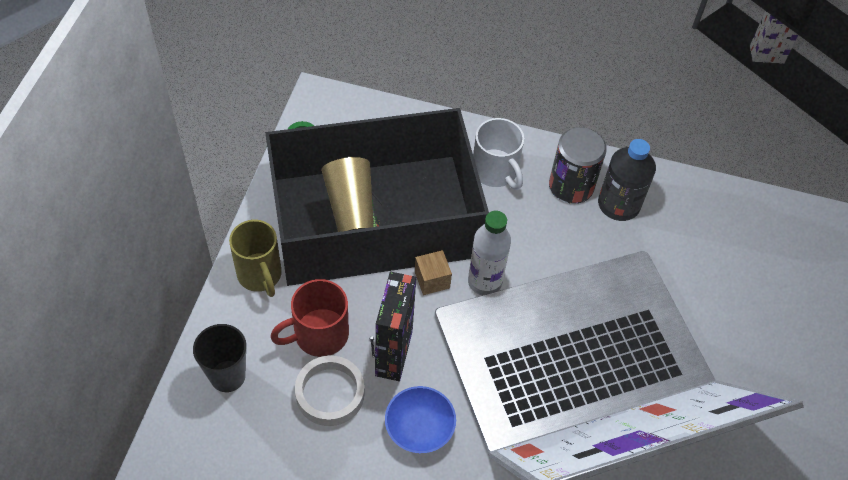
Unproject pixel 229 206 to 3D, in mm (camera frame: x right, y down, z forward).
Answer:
(-515, -89, 2681)

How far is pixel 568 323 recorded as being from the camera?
148.9 centimetres

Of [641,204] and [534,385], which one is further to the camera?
[641,204]

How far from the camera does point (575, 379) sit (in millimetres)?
1441

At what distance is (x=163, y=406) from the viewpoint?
1.41 m

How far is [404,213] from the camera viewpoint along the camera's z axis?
5.224ft

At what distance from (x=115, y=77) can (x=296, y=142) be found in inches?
14.52

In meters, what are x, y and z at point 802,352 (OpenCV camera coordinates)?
(0.558, 0.166, 1.493)

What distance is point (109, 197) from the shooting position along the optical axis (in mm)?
1781

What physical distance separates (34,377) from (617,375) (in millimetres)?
946

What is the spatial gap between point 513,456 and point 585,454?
0.11 m

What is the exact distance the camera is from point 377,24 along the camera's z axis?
305.8cm

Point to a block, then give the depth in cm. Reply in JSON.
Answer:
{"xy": [433, 272], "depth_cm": 149.0}

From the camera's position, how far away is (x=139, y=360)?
2128mm

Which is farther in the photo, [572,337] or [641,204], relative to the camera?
[641,204]

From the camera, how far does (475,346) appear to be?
57.58 inches

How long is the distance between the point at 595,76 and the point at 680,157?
361mm

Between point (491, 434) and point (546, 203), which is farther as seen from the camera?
point (546, 203)
